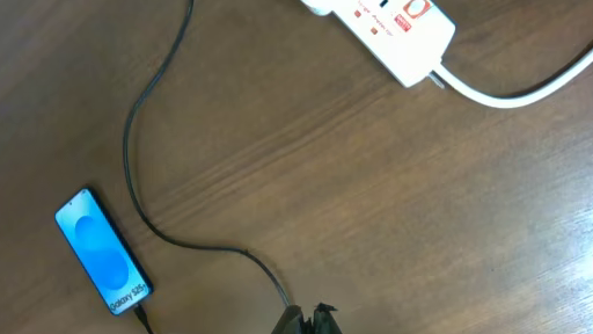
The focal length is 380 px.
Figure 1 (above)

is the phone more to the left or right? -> left
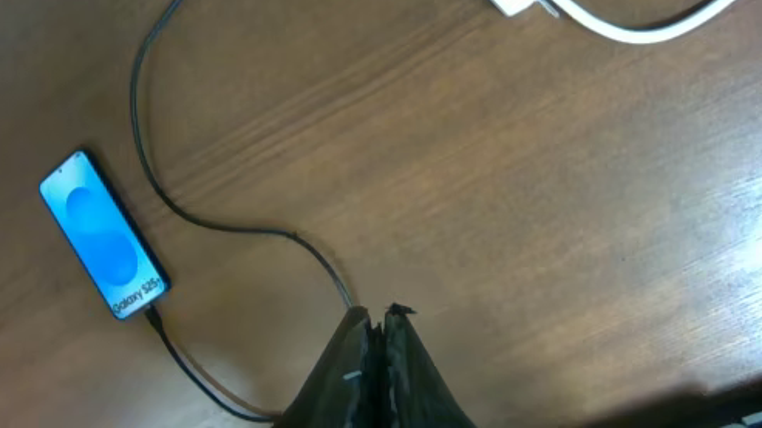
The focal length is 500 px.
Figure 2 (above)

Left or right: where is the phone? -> left
